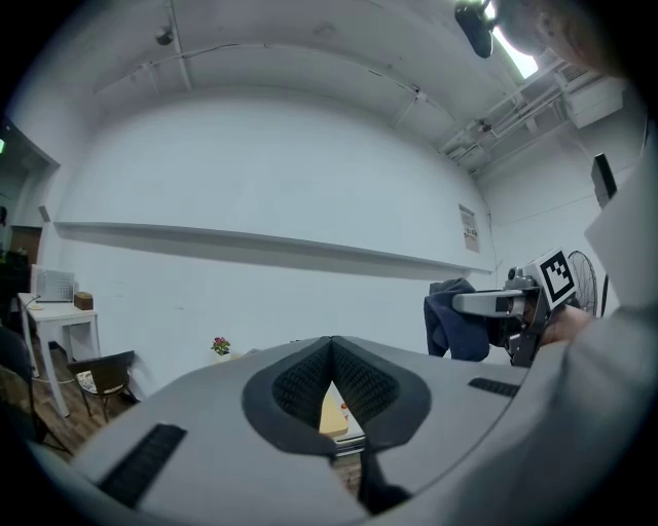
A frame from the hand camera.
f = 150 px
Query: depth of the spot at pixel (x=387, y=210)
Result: 1103 millimeters.
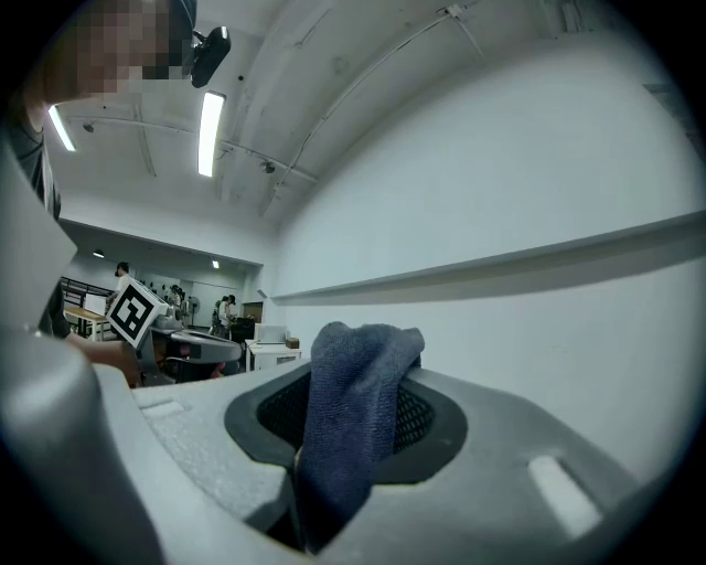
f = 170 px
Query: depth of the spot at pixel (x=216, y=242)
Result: 2537 millimeters.
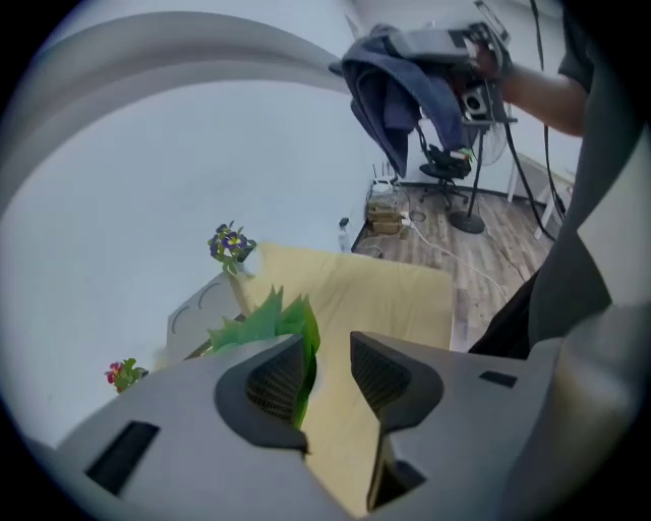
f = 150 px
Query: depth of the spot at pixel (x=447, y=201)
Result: 1670 millimeters.
